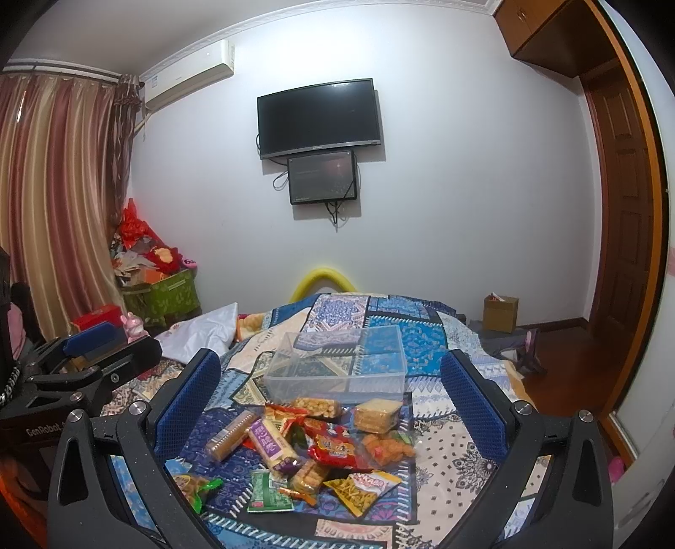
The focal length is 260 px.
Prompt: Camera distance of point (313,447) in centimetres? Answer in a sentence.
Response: In this image, the depth of point (313,447) is roughly 27.7cm.

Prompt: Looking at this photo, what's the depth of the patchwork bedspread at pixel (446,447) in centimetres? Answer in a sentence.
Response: The patchwork bedspread at pixel (446,447) is at a depth of 28.6cm.

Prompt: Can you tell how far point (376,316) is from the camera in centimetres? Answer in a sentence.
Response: Relative to the camera, point (376,316) sits at a depth of 73.7cm.

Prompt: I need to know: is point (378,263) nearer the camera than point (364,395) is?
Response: Nope

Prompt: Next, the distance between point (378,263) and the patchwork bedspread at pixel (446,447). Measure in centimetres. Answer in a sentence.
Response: As the crow flies, point (378,263) to the patchwork bedspread at pixel (446,447) is 132.7cm.

